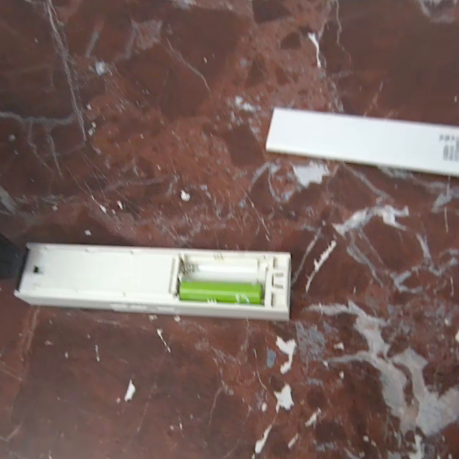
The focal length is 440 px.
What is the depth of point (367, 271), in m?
0.242
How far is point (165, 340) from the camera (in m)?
0.246
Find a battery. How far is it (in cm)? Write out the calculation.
Location: (194, 291)
Endpoints: (179, 290), (262, 293)
Apparent size = √((262 − 179)² + (293 − 290)²) = 83 px
Physical size ≈ 4.4 cm
Depth = focal length × physical size ÷ apparent size = 440 × 4.4 ÷ 83 = 23.3 cm
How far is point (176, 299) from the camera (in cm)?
23.0
